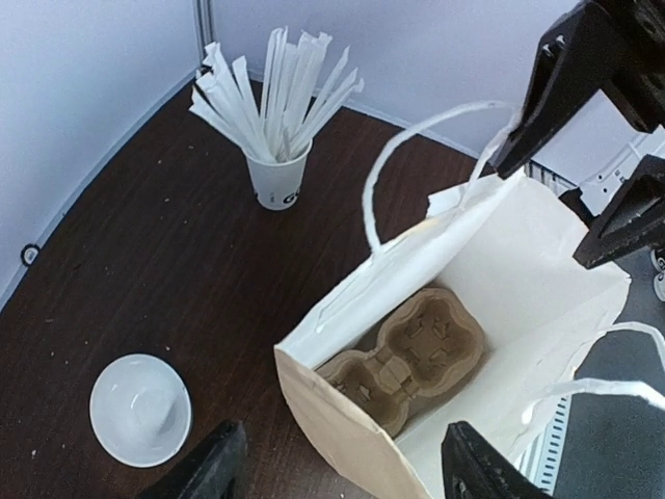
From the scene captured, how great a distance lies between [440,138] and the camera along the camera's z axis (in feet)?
2.205

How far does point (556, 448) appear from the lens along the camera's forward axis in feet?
1.228

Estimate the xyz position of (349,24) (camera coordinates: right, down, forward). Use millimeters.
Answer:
(14, -422, 531)

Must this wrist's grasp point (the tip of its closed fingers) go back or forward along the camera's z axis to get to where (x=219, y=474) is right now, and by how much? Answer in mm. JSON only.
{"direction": "back", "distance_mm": 19}

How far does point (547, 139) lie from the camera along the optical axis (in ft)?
0.376

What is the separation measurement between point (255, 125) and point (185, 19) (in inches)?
16.85

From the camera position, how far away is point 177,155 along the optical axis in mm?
521

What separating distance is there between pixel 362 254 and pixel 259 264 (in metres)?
0.140

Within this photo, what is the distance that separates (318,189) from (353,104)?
0.265m

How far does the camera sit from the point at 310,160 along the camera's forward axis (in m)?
0.547

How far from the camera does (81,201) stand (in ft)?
1.501

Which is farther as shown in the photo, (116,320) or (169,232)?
(169,232)

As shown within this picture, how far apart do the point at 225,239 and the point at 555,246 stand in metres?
0.395

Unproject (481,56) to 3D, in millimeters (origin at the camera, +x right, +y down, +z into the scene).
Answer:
(238, -346, 495)

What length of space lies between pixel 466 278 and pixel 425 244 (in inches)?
5.64

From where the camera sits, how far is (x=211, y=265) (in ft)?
1.447

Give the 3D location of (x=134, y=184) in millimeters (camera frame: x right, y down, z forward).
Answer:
(-331, -121, 484)

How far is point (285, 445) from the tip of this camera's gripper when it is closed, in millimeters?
309

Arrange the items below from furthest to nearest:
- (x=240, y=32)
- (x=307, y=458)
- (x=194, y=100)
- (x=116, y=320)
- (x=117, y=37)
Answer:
1. (x=240, y=32)
2. (x=117, y=37)
3. (x=116, y=320)
4. (x=307, y=458)
5. (x=194, y=100)

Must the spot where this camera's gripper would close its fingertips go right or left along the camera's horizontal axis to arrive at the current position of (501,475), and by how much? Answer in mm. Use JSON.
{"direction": "right", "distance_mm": 34}

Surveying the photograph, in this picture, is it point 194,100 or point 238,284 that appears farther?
point 238,284

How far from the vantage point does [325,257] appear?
46.9 cm

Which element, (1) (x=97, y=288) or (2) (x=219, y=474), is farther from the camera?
(1) (x=97, y=288)

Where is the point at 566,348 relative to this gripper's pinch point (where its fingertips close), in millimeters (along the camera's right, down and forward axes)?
(148, 6, 101)

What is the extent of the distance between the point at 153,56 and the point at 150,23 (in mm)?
69

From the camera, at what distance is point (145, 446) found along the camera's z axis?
11.71 inches

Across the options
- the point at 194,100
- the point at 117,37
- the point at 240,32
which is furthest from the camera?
the point at 240,32
